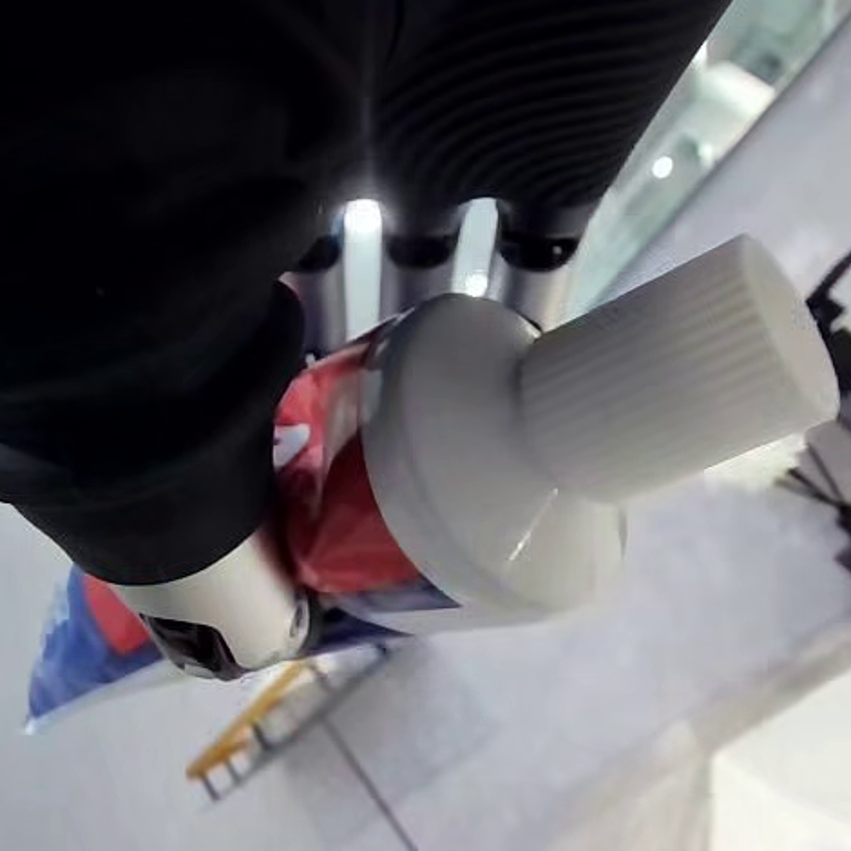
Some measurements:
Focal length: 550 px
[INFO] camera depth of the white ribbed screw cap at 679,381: 7.5 cm
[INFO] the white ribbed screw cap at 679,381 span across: 2.9 cm
